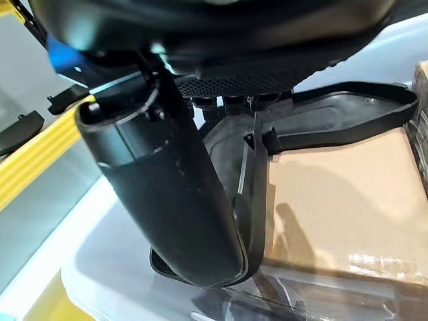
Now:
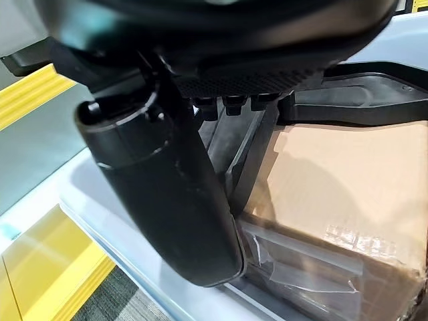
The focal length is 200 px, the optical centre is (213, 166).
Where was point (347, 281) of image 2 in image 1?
[381, 305]
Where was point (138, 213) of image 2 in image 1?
on the gripper
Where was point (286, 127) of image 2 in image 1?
[274, 157]
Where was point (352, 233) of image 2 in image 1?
[373, 258]
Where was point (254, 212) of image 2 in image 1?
[273, 255]
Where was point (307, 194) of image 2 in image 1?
[318, 224]
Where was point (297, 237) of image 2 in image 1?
[322, 273]
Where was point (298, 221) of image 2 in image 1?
[318, 255]
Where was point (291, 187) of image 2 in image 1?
[300, 219]
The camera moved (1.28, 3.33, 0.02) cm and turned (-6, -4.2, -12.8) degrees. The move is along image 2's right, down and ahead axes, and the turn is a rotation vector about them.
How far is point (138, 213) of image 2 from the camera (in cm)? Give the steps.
Same point in image 1: it moves with the camera, so can't triangulate
Depth by eye: about 6.2 cm
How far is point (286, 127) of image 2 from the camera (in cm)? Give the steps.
Same point in image 1: (274, 157)
Lens distortion: small
With the camera's turn undone = (274, 157) rotated by (6, 4.2, 12.8) degrees = (294, 151)
Parallax in y = 151 - 127 = 24 px
Pixels from centre = 151 - 166 = -15 px
Depth = (focal length * move down - pixels from centre * move ahead) / parallax = (200 * 3.33 - (-15) * 0.02) / 24 = (666 - (-0.3)) / 24 = 666.3 / 24 = 27.8 cm
